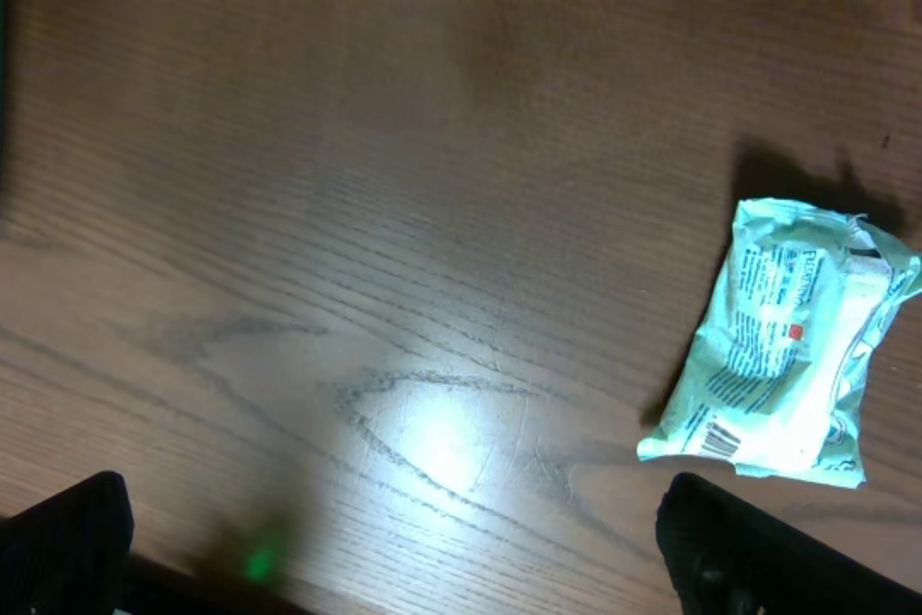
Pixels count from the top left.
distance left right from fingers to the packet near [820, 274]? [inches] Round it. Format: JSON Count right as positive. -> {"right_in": 6}
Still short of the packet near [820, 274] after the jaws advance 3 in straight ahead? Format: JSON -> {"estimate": true}
